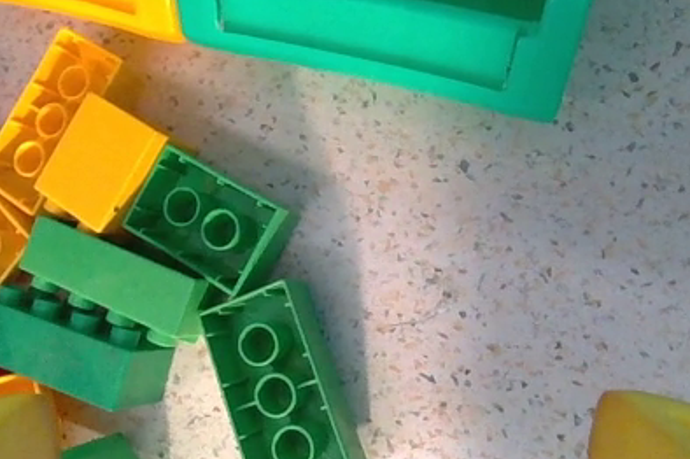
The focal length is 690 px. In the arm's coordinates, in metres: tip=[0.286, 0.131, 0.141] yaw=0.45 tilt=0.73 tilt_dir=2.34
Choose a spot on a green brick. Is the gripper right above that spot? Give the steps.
Green brick: pixel (282, 396)
Where the gripper would land: (432, 372)
Gap right in the picture ≈ -0.045 m
Gap up in the picture ≈ -0.006 m
Picture right, in the arm's axes = (cos(yaw), sin(yaw)) = (cos(0.45), sin(0.45)) = (0.900, 0.435)
Picture up, in the arm's axes = (-sin(yaw), cos(yaw)) = (-0.435, 0.900)
Move = gap right × picture right + gap up × picture up = -0.045 × (0.900, 0.435) + (-0.006) × (-0.435, 0.900) = (-0.038, -0.025) m
New position = tip + move = (0.286, 0.131) + (-0.038, -0.025) = (0.248, 0.106) m
Length of the move = √((-0.038)² + (-0.025)²) = 0.045 m
Lined up (within 0.02 m)? 0.045 ≥ 0.02, so no
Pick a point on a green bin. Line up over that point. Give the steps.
Green bin: pixel (344, 35)
Where the gripper would land: (432, 372)
Gap right in the picture ≈ -0.017 m
Gap up in the picture ≈ 0.099 m
Picture right, in the arm's axes = (cos(yaw), sin(yaw)) = (cos(0.45), sin(0.45)) = (0.900, 0.435)
Picture up, in the arm's axes = (-sin(yaw), cos(yaw)) = (-0.435, 0.900)
Move = gap right × picture right + gap up × picture up = -0.017 × (0.900, 0.435) + 0.099 × (-0.435, 0.900) = (-0.058, 0.082) m
New position = tip + move = (0.286, 0.131) + (-0.058, 0.082) = (0.228, 0.213) m
Length of the move = √((-0.058)² + 0.082²) = 0.100 m
Lined up to begin with (within 0.02 m)? 0.100 ≥ 0.02, so no
